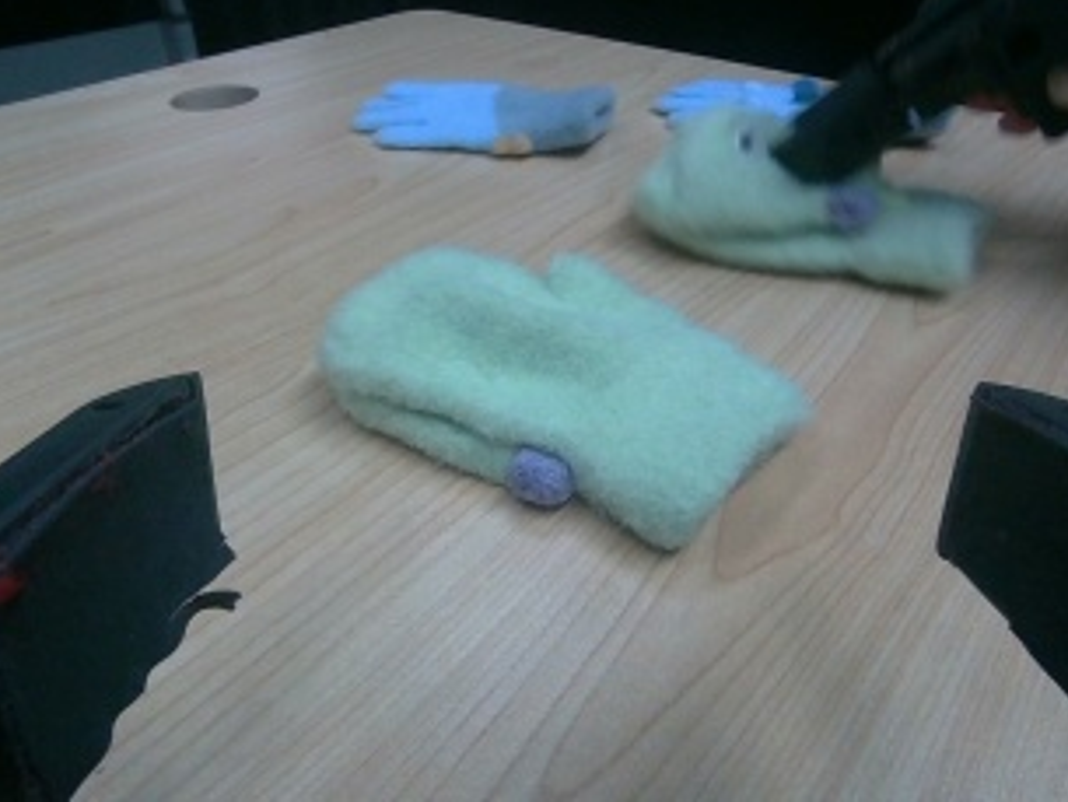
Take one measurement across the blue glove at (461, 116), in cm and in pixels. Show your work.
Actual size ≈ 12.9 cm
Edge pixels: (359, 111), (607, 125)
Size in the image = √((607 - 359)² + (125 - 111)²) = 248 px
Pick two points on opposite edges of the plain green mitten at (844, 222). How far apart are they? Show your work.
Actual size ≈ 10.6 cm
Edge pixels: (661, 161), (970, 264)
Size in the image = √((970 - 661)² + (264 - 161)²) = 326 px
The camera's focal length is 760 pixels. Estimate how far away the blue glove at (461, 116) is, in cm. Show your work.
Distance from the camera = focal length · actual size / size in the image = 760 · 12.9 / 248 = 39.5 cm
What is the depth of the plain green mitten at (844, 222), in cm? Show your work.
Distance from the camera = focal length · actual size / size in the image = 760 · 10.6 / 326 = 24.7 cm
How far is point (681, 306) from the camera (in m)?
0.247
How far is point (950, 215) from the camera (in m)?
0.254
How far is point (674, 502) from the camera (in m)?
0.159
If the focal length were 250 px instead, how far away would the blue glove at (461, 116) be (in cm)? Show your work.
Distance from the camera = focal length · actual size / size in the image = 250 · 12.9 / 248 = 13.0 cm
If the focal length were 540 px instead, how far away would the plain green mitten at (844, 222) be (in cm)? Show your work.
Distance from the camera = focal length · actual size / size in the image = 540 · 10.6 / 326 = 17.6 cm
